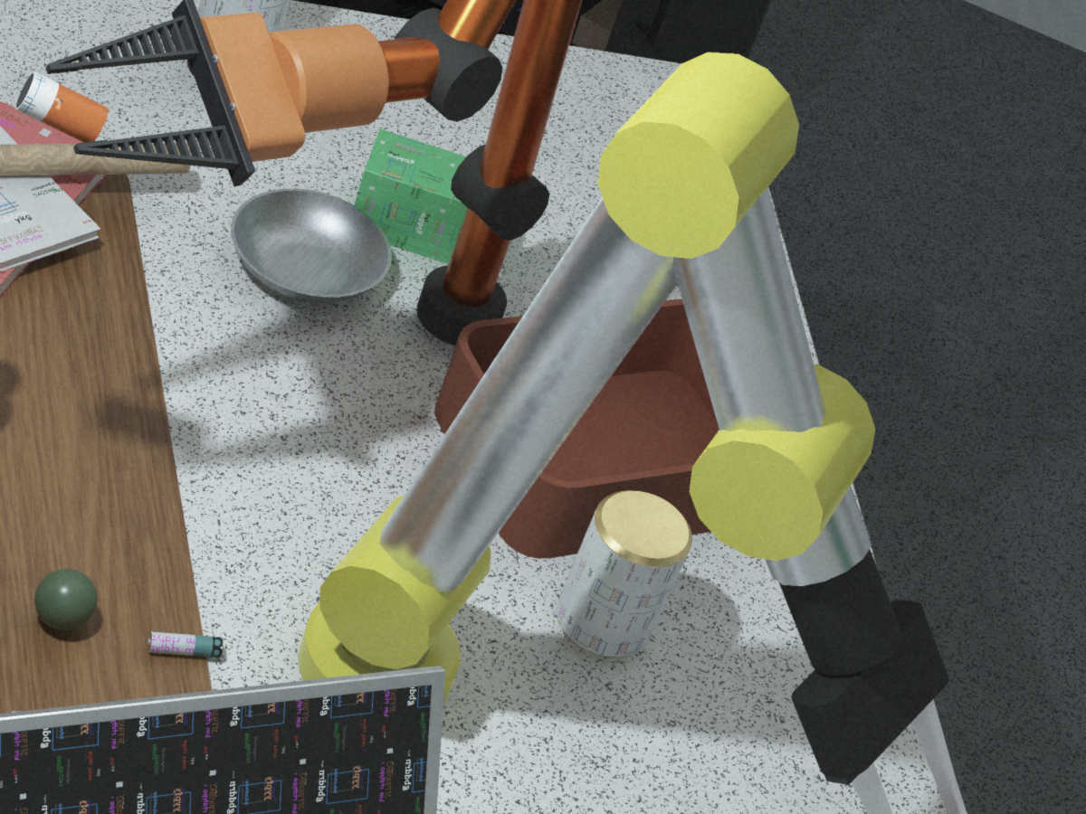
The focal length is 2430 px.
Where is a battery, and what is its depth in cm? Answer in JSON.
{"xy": [61, 108], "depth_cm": 147.3}
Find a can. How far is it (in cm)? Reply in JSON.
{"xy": [623, 573], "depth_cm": 173.6}
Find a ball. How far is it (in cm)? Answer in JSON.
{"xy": [66, 599], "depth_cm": 164.6}
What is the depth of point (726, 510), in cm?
144.9
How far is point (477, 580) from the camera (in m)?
1.67
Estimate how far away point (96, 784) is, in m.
1.41
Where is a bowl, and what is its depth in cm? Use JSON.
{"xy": [310, 245], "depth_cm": 204.1}
